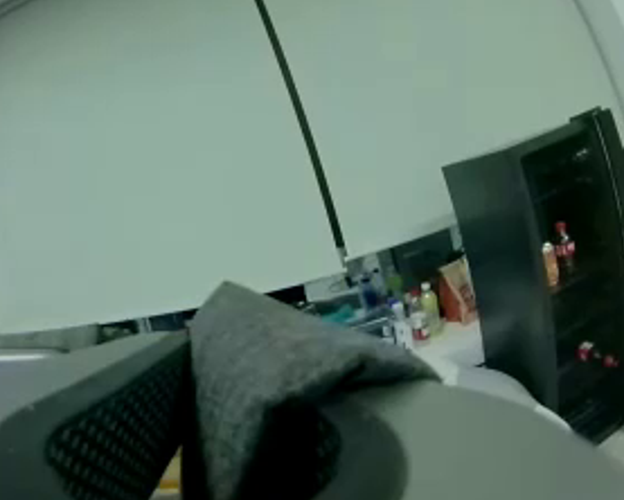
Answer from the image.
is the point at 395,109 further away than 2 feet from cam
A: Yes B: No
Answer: A
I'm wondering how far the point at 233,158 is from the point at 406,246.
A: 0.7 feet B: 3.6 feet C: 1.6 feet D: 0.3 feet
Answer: B
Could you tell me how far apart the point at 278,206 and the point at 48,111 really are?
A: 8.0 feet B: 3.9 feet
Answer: B
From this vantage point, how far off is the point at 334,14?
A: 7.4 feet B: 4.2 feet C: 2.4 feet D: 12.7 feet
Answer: B
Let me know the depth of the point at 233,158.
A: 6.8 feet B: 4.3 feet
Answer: B
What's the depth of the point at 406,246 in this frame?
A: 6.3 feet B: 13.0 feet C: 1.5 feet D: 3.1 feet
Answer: A
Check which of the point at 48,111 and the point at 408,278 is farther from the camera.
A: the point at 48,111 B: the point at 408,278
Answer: B
